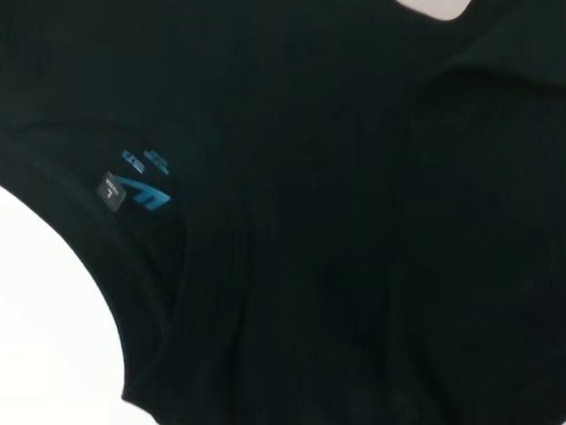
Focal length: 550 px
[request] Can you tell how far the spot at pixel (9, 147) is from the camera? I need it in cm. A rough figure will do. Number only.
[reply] 31
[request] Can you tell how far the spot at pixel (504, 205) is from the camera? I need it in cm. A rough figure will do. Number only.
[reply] 22
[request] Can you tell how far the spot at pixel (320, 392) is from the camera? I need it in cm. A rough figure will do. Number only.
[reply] 23
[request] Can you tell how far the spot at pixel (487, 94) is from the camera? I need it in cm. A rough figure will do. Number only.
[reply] 24
